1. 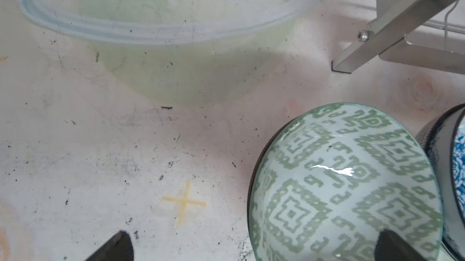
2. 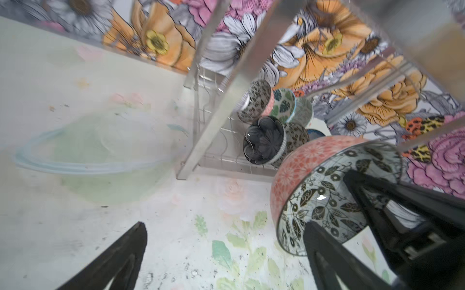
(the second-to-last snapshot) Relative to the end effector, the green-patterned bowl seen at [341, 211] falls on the right.
